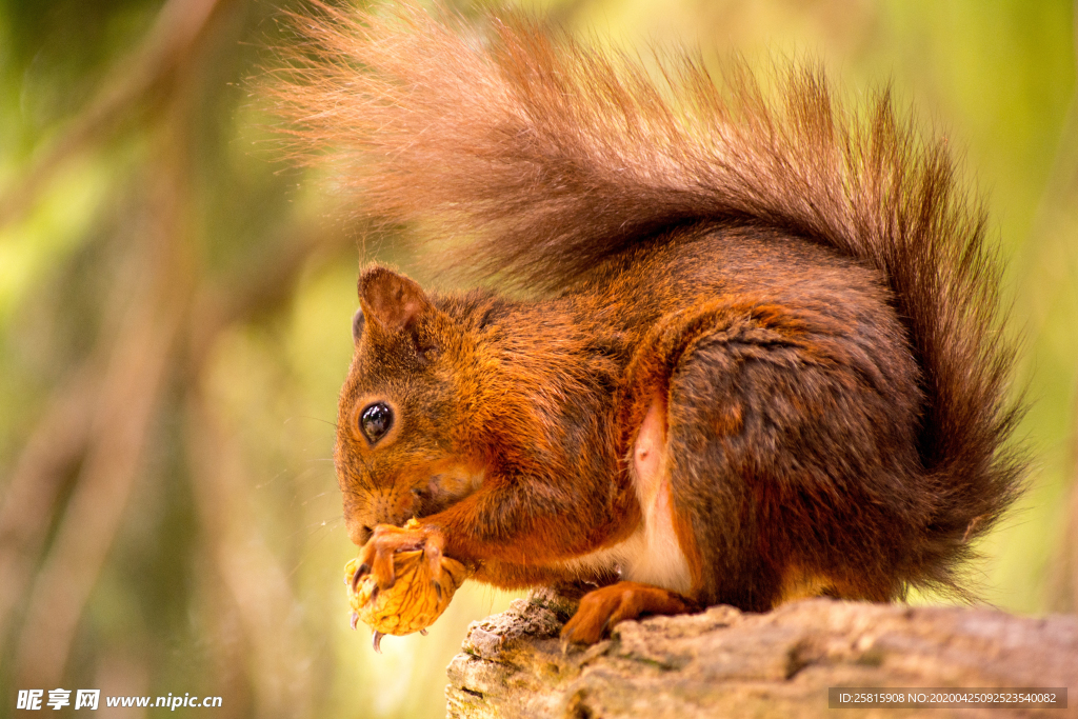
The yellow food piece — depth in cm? 31.8
